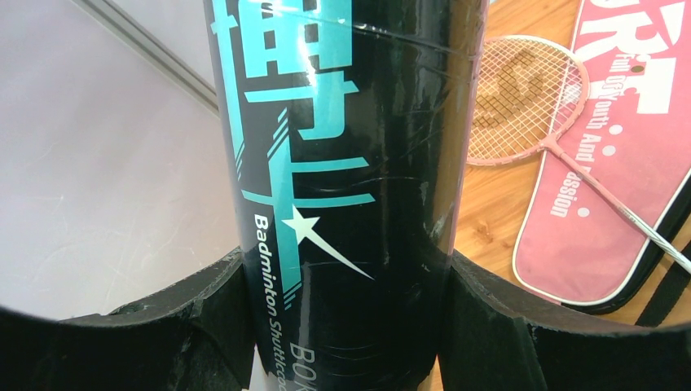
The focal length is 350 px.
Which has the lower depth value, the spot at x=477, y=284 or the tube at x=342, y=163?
The tube at x=342, y=163 is closer.
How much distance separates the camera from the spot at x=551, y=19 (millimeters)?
529mm or so.
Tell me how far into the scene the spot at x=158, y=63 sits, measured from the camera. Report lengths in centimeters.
I'd say 62cm.
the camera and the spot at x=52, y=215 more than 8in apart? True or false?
True
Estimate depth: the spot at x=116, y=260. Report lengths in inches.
About 16in.
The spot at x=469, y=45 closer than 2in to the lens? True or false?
False
